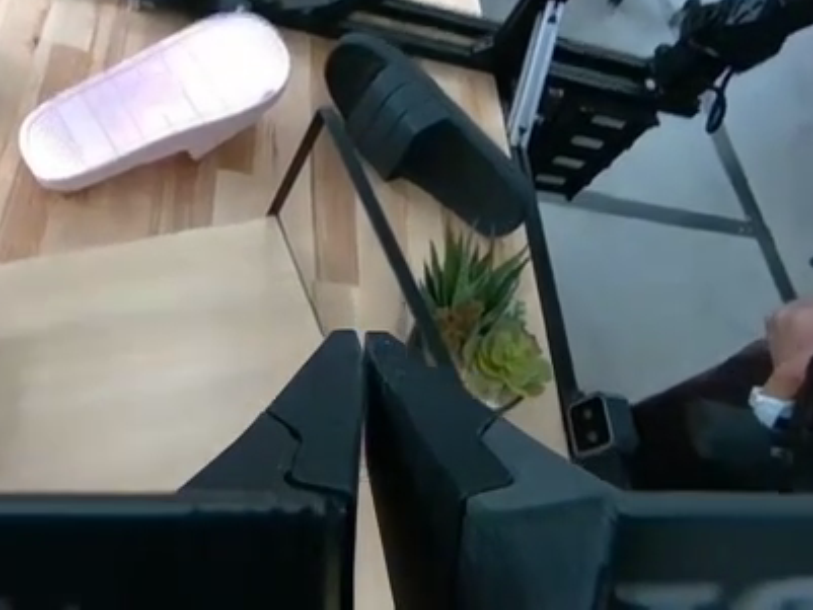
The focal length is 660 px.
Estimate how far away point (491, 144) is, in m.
0.60
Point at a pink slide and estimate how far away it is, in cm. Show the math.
Pixel: (193, 90)
Edge pixels: (36, 174), (282, 46)
Apparent size = √((282 − 36)² + (174 − 46)²) = 277 px
Actual size ≈ 24.1 cm
Depth = focal length × actual size / apparent size = 660 × 24.1 / 277 = 57.4 cm
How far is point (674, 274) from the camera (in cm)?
204.6
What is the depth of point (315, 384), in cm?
8.3
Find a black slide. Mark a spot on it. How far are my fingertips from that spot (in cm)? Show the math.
Where the fingertips would meet: pixel (373, 365), depth ≈ 11.0 cm
Black slide: pixel (418, 140), depth ≈ 59.3 cm
Forward = object depth − fingertip depth = 59.3 − 11.0 = 48.3 cm
Right of the fingertips ≈ 8.5 cm
Down from the fingertips ≈ -11.8 cm
Distance = √(forward² + right² + down²) = √(48.3² + 8.5² + (-11.8)²) = 50.4 cm
